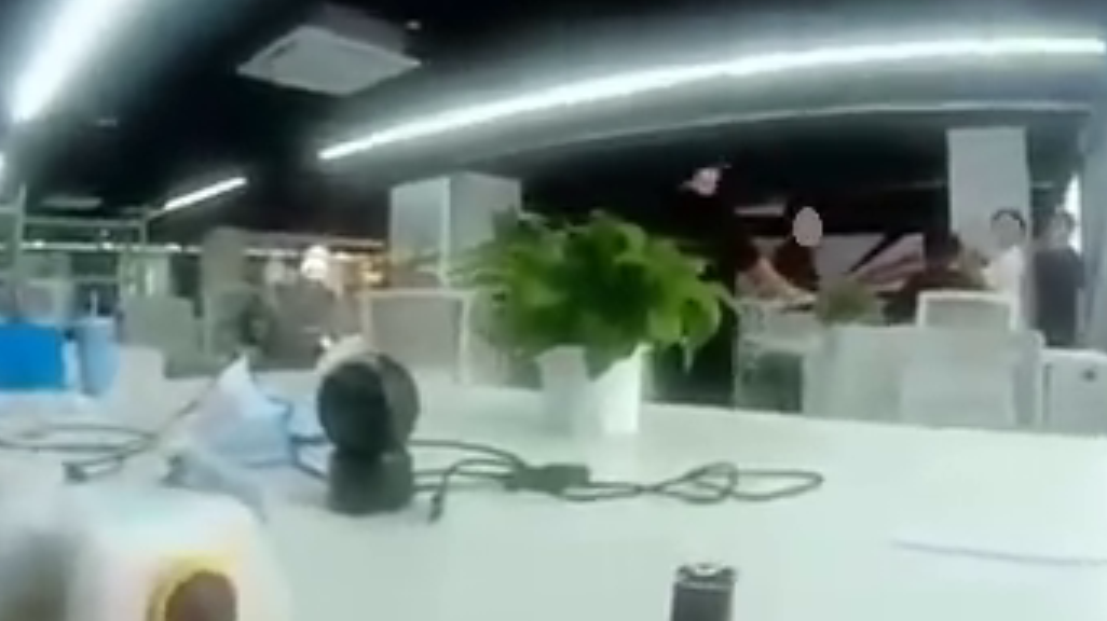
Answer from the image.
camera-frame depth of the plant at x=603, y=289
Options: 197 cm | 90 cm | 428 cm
90 cm
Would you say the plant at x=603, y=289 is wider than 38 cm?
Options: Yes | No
No
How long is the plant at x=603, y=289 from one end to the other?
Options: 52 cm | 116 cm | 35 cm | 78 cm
35 cm
